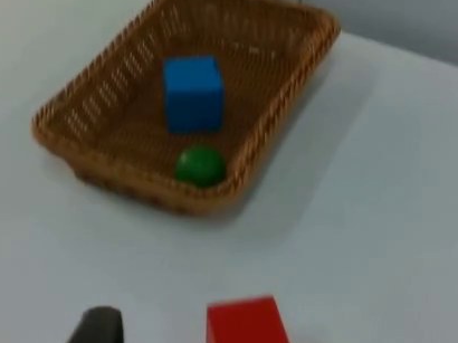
Operator: Turn this picture through a half turn: is the basket near (103,123) then on the left or right of it?
Robot: Right.
Operator: Suppose two grippers wait at opposite side edges of the image. Which one, left or right, has the shorter reach to the basket near (103,123)?
Robot: Left.
